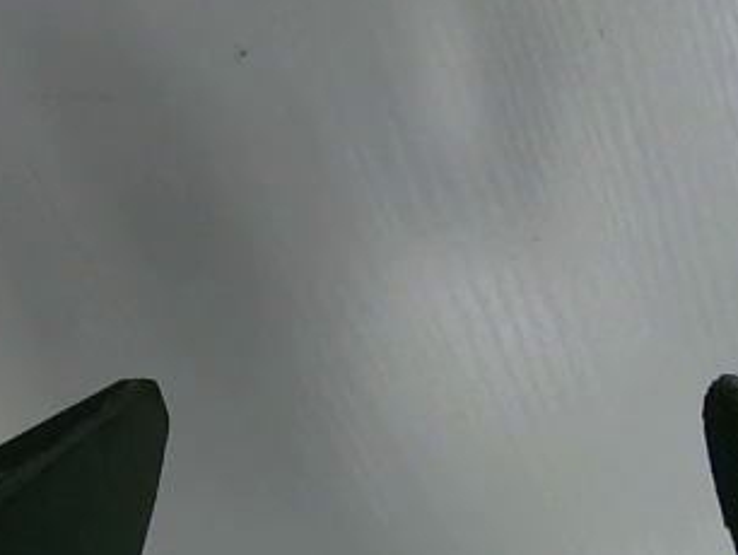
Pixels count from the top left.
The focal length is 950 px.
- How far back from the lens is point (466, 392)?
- 250 millimeters.
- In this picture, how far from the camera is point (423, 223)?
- 236 millimeters.
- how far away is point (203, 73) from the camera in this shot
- 224 millimeters.
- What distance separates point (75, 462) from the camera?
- 117 millimeters.
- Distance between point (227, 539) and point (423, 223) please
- 103 millimeters.
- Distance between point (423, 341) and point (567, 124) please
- 66 millimeters.
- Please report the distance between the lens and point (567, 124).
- 230 millimeters.
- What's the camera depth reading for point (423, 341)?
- 246 millimeters.
